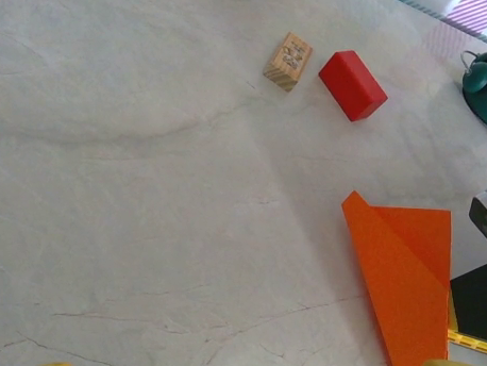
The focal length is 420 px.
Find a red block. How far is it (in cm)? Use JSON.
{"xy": [346, 76], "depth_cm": 38.4}
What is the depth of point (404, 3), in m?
0.586
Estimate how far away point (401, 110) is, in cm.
44.9
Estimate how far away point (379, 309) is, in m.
0.292
